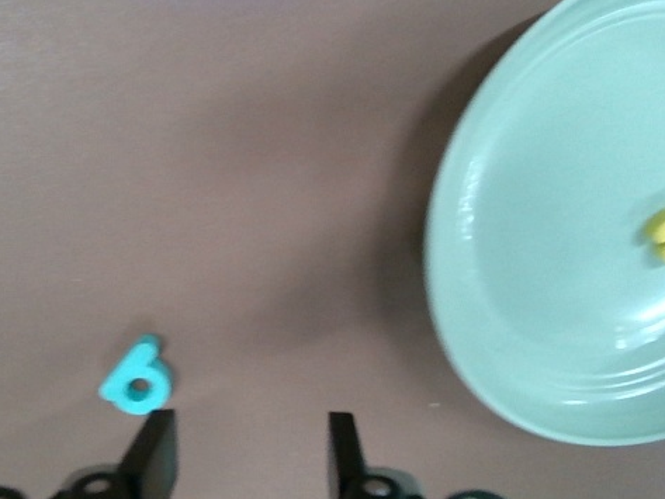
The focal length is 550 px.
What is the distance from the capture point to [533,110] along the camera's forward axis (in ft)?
0.700

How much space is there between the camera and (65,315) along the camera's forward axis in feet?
0.691

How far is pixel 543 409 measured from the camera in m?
0.244

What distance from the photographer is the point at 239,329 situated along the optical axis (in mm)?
226

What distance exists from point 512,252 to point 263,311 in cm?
10.6

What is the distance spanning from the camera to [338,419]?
15.0 centimetres

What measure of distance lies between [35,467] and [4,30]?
181 millimetres

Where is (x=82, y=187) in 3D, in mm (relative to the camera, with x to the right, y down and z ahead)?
(-93, -23, 196)

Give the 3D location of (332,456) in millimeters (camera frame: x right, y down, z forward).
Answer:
(0, 51, 134)

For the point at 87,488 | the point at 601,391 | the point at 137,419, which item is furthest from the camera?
the point at 601,391

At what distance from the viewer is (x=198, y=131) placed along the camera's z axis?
0.648ft

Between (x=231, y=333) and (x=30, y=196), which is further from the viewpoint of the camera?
(x=231, y=333)

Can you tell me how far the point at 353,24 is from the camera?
0.195 metres

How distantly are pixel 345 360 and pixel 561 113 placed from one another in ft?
0.437

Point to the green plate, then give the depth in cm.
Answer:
(539, 186), 22.5 cm

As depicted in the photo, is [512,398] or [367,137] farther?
[512,398]

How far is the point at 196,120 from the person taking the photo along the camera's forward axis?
19.6 cm

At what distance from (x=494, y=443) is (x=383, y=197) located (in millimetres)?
139
